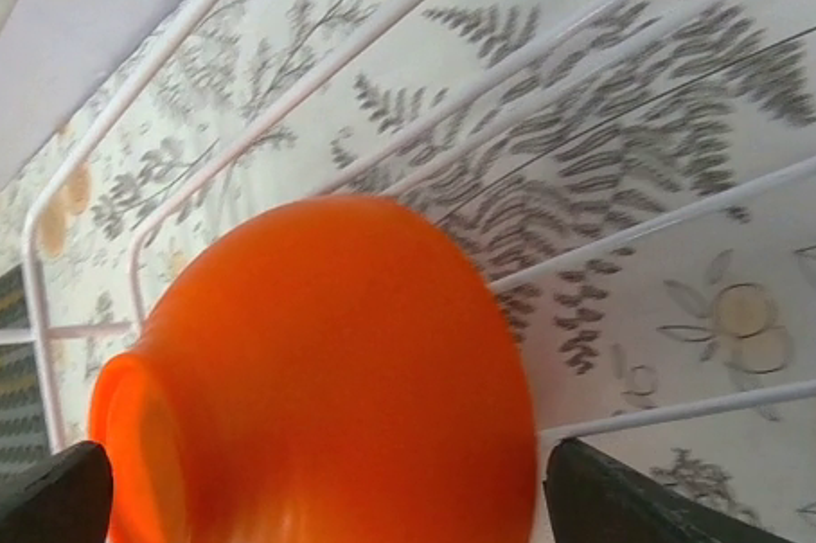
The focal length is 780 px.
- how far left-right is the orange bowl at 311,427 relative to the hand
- left by 0.3 cm
